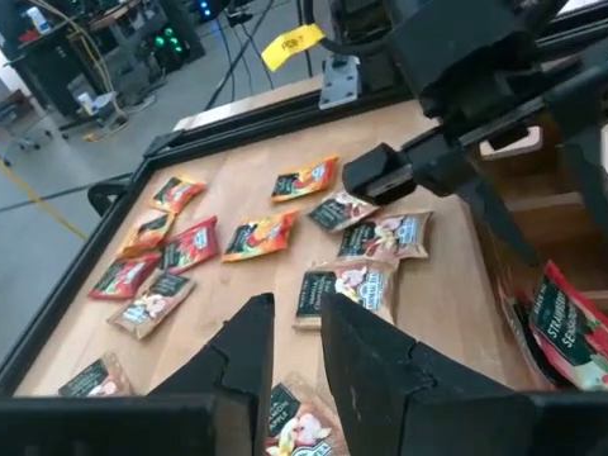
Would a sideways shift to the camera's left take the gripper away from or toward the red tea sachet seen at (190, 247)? toward
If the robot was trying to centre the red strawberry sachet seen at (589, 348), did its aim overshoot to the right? no
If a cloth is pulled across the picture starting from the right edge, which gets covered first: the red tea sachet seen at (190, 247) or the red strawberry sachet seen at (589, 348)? the red strawberry sachet
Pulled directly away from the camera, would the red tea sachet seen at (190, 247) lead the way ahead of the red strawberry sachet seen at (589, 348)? yes
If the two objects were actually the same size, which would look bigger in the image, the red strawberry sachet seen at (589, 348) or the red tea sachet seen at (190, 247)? the red strawberry sachet
